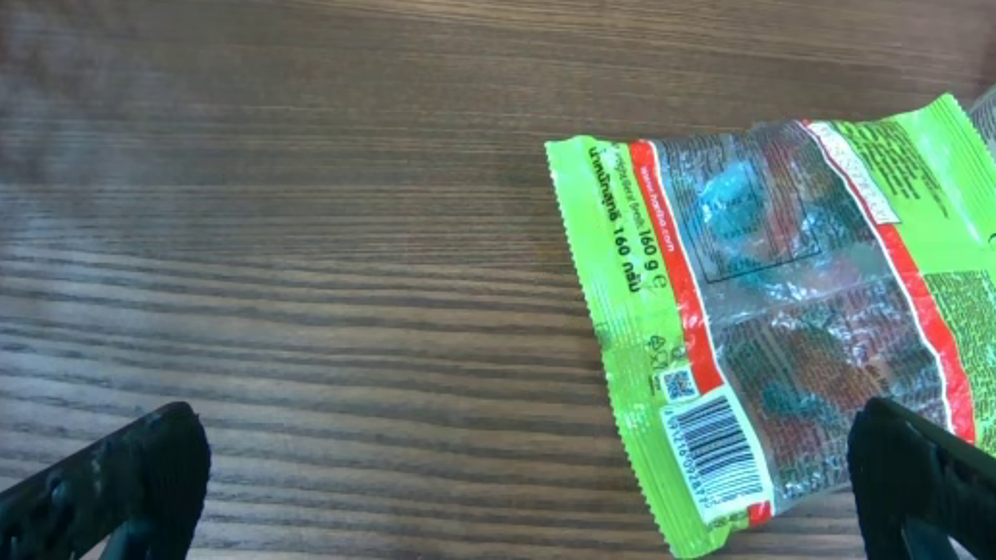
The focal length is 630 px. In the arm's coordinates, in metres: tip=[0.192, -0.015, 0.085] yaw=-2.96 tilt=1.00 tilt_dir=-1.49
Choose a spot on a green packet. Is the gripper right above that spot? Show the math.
Green packet: pixel (821, 271)
Going straight down, the gripper lands at: (474, 505)
Offset right in the picture ≈ 0.112 m
Offset up in the picture ≈ 0.071 m
Picture right, in the arm's axes = (cos(yaw), sin(yaw)) = (cos(-2.96), sin(-2.96)) = (-0.984, -0.181)
Picture up, in the arm's axes = (-sin(yaw), cos(yaw)) = (0.181, -0.984)
Move = offset right × picture right + offset up × picture up = 0.112 × (-0.984, -0.181) + 0.071 × (0.181, -0.984) = (-0.097, -0.090) m
Goal = tip + move = (0.192, -0.015) + (-0.097, -0.090) = (0.095, -0.105) m
Length of the move = √((-0.097)² + (-0.090)²) = 0.132 m
Lined up (within 0.02 m)? 0.132 ≥ 0.02, so no
